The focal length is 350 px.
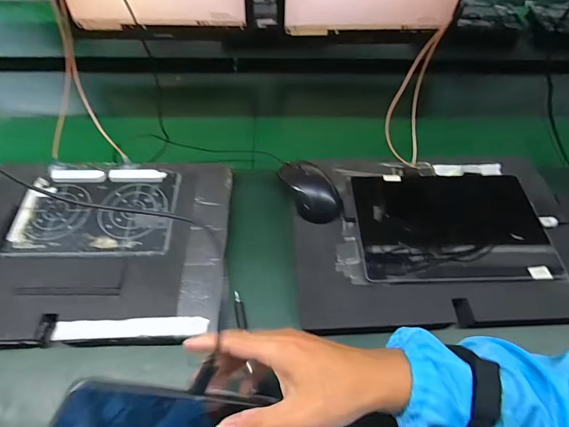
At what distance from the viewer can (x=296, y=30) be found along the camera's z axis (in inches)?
27.66

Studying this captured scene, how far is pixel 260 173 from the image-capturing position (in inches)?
23.22

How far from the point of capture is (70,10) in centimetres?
66.1

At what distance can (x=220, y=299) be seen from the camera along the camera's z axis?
16.86 inches

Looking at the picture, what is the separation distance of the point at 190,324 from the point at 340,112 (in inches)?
19.84

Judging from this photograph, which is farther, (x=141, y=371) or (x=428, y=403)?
(x=141, y=371)

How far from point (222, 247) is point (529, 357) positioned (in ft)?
1.129

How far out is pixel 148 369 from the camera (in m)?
0.406

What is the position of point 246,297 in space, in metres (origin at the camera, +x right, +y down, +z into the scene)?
(-0.050, 0.108, 0.454)

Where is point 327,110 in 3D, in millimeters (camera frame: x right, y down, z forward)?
(88, -213, 728)

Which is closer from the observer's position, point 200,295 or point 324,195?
point 200,295

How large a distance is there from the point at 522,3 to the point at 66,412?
1224 millimetres

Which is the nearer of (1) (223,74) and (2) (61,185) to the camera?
(2) (61,185)

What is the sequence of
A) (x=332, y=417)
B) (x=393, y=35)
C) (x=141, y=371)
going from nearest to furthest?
1. (x=332, y=417)
2. (x=141, y=371)
3. (x=393, y=35)

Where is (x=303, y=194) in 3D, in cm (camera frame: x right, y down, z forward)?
(2.6, -2.7, 49.6)

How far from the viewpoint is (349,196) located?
51.0 centimetres

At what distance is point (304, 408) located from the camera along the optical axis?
0.266m

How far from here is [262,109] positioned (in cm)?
79.1

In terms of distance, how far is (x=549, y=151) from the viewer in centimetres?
56.9

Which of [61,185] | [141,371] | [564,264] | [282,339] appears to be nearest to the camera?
[282,339]

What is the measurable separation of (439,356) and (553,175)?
440 mm

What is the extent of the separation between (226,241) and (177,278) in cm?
8.0

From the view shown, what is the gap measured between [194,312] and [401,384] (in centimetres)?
24.2
